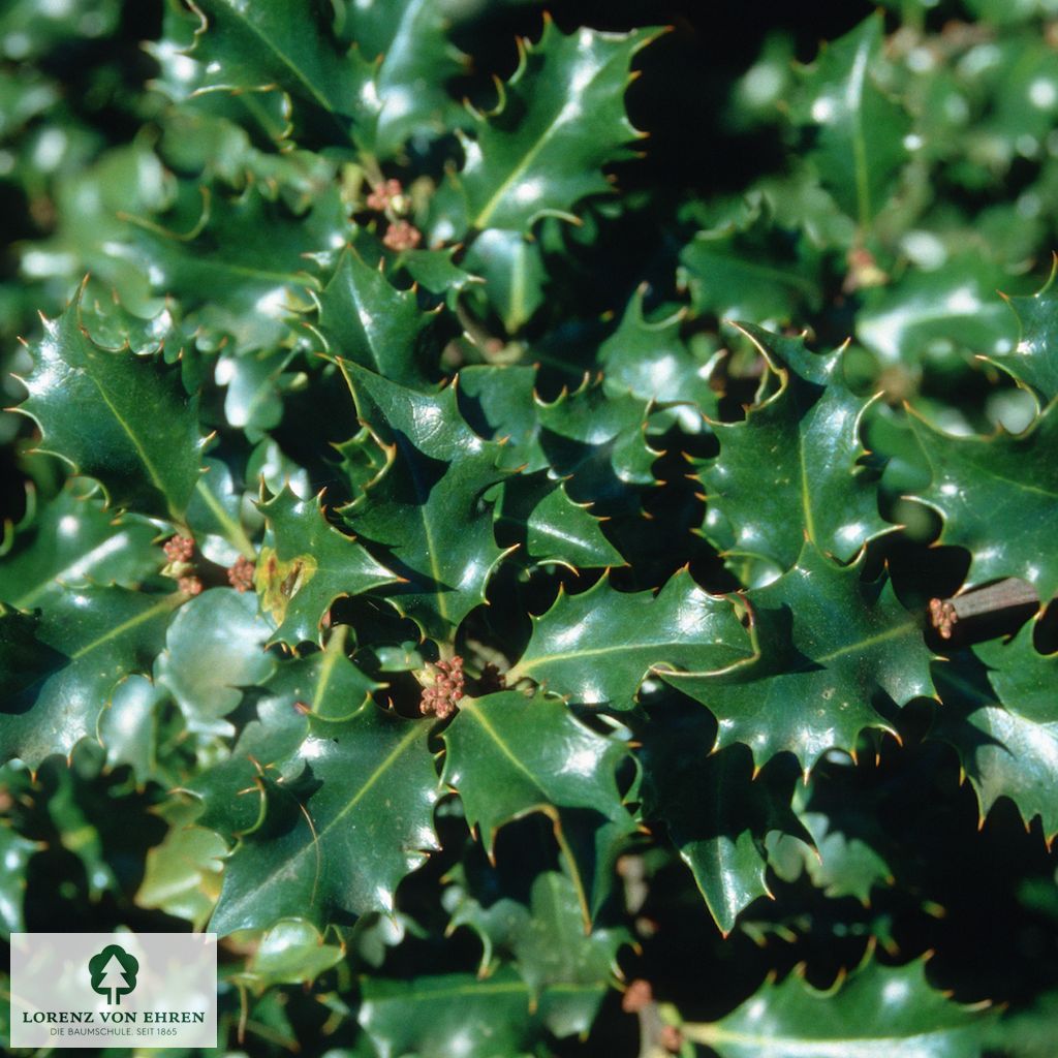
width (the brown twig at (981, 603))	7 millimeters
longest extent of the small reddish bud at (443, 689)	15 millimeters
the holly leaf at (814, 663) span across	43 millimeters
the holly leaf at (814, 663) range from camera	390 millimeters
